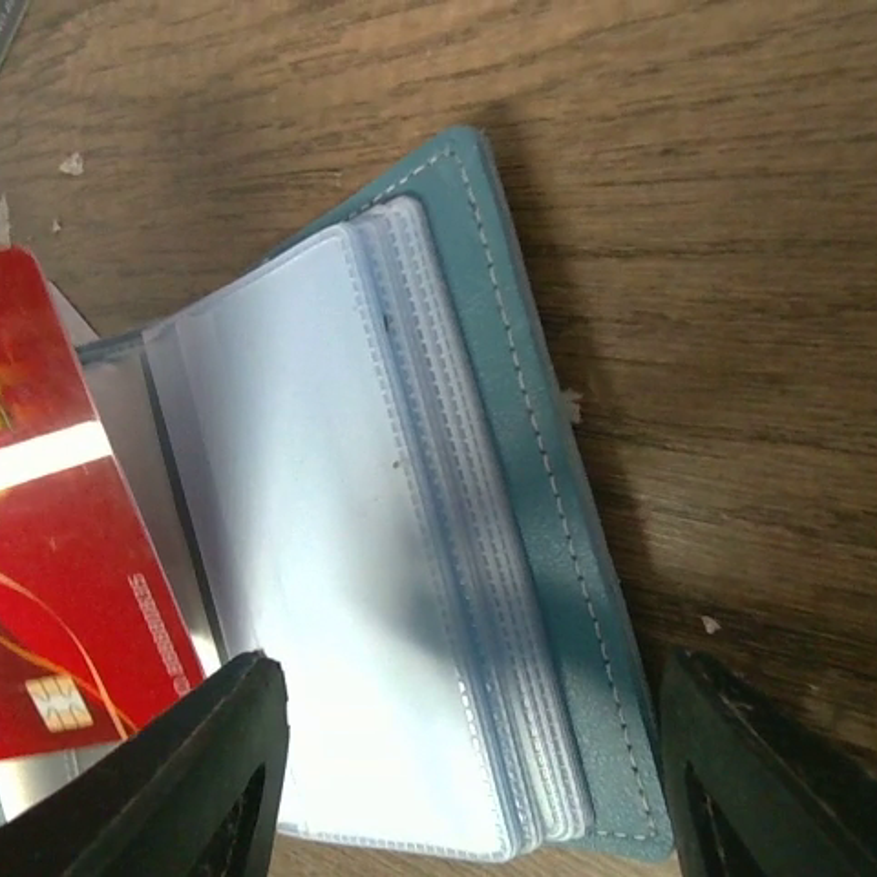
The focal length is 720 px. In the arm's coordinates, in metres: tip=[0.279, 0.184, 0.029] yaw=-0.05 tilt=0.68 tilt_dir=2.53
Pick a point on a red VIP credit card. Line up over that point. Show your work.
Red VIP credit card: at (10, 516)
Where the gripper would land: (487, 687)
Gap right in the image ≈ -0.066 m
Gap up in the image ≈ 0.021 m
Image right, in the arm's axes = (cos(yaw), sin(yaw)) = (cos(-0.05), sin(-0.05)) = (0.999, -0.050)
Image up, in the arm's axes = (-sin(yaw), cos(yaw)) = (0.050, 0.999)
Move = gap right × image right + gap up × image up = -0.066 × (0.999, -0.050) + 0.021 × (0.050, 0.999) = (-0.065, 0.024) m
Goal = tip + move = (0.279, 0.184) + (-0.065, 0.024) = (0.214, 0.208) m
Length of the move = √((-0.065)² + 0.024²) = 0.069 m
Already lined up (within 0.02 m)? 0.069 ≥ 0.02, so no
